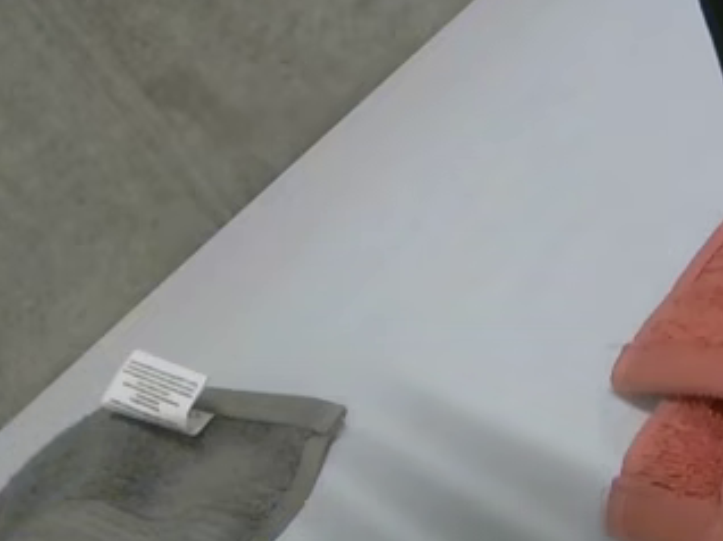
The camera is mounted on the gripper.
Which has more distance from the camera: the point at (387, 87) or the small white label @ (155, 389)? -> point at (387, 87)
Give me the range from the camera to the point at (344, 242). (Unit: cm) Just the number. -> 51
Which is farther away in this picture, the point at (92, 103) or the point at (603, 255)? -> point at (92, 103)
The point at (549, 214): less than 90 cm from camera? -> yes
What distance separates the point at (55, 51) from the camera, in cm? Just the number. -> 62
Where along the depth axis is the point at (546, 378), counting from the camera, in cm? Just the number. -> 31
